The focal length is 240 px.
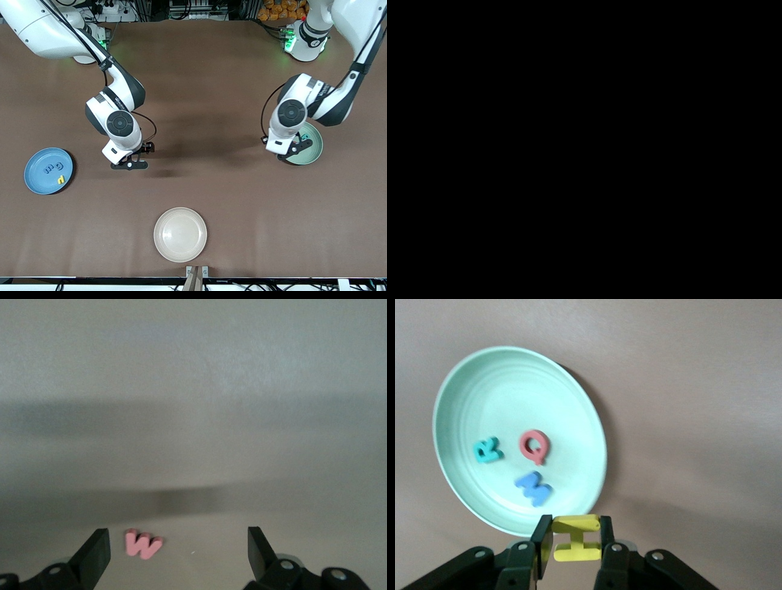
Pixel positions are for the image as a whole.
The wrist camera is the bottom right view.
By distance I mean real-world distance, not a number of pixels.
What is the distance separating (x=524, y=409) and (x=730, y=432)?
0.202 m

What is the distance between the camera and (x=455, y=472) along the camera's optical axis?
0.279m

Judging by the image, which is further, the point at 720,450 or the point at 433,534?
the point at 433,534

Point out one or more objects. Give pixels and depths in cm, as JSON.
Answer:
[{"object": "yellow letter", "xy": [575, 537], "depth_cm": 14.4}]

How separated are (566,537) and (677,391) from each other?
18.6 centimetres

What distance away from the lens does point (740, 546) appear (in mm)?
231

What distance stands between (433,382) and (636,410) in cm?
24.1

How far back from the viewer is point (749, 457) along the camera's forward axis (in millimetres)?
209

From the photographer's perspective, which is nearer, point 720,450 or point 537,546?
point 537,546

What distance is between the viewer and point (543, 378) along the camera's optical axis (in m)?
0.233

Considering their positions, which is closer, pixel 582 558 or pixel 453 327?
pixel 582 558

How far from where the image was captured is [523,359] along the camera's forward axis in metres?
0.224

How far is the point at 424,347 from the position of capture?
0.882ft

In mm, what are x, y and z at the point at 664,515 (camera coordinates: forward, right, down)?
(243, 77, 71)

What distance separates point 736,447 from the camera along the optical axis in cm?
20.9

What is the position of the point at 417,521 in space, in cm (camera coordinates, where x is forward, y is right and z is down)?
(34.8, -25.9, 11.2)

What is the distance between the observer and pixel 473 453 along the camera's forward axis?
27.5 cm

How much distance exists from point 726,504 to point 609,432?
133mm
